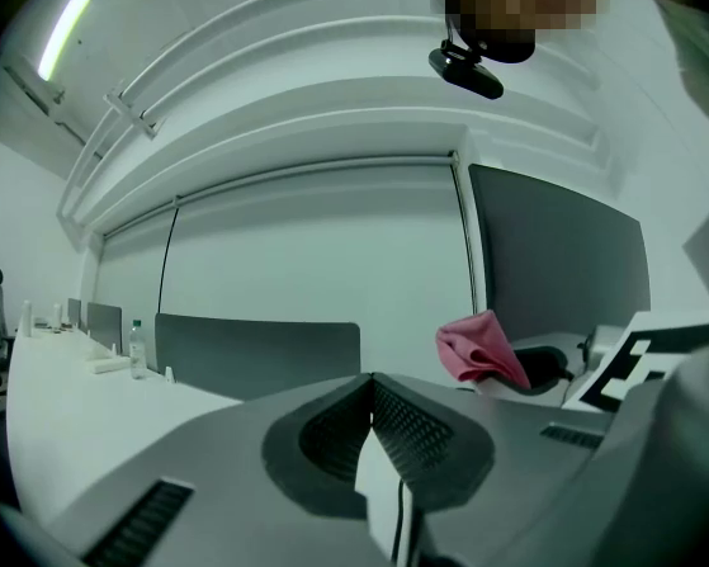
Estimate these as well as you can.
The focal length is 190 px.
**What depth would a depth sensor at the camera report for pixel [433, 396], in cm? A rough figure will do.**
About 8 centimetres.

**distance from pixel [322, 193] to pixel [416, 256], in cm? A rough figure will do.**
About 54 centimetres.

**need distance pixel [201, 275] to pixel [433, 396]
I need it in cm. A rough figure will do.**
About 124 centimetres.

**does pixel [201, 275] sit further than 40 centimetres away from the lens
True or false?**
True.

**Work out whether pixel [416, 256] or pixel [211, 353] is the more distant one.**
Pixel [416, 256].

**From this vantage point, how far off is pixel [250, 215], in cm? A rough figure will do.**
About 93 centimetres.

**Which of pixel [322, 193] and pixel [471, 327] is the camera farther from?**
Pixel [322, 193].

**Distance, pixel [250, 215] to pixel [211, 353], in cm? A rough figure will do.**
About 72 centimetres.

